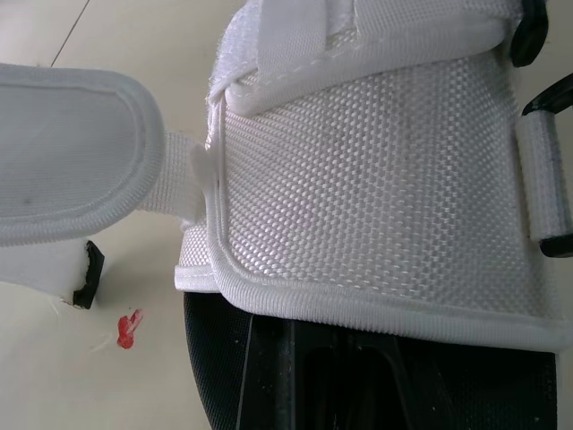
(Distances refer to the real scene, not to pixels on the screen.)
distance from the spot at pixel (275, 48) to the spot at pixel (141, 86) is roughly 2.9 centimetres
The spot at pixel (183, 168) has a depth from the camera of 7.9 centimetres.
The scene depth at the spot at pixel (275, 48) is 7.6 centimetres.
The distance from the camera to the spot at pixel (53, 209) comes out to 6.4 centimetres.
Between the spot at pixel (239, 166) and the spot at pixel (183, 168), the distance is 1.3 centimetres.
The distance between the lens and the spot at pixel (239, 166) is 7.6 centimetres.
